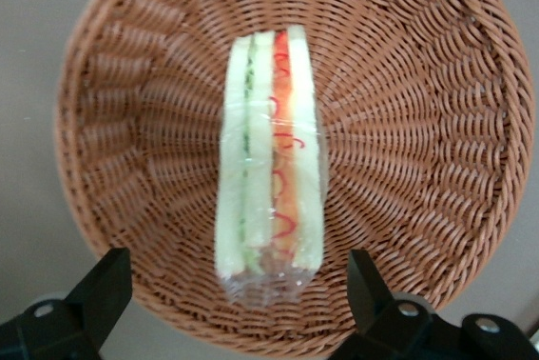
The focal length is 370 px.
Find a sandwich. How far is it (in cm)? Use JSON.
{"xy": [269, 161], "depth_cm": 18.3}
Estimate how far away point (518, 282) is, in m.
0.302
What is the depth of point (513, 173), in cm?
22.1
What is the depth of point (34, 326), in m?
0.098
